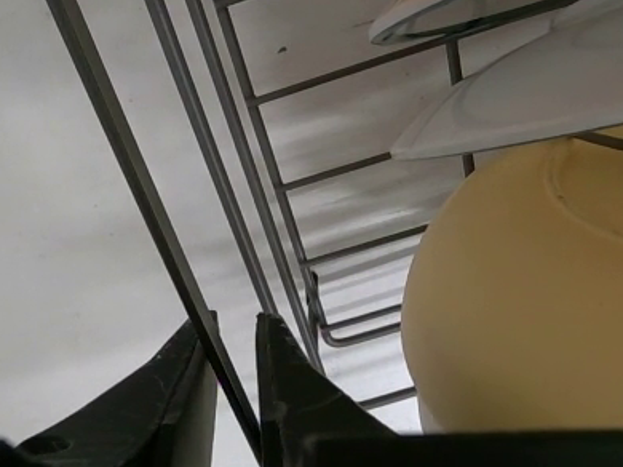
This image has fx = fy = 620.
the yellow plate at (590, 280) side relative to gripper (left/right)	right
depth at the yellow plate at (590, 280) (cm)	10
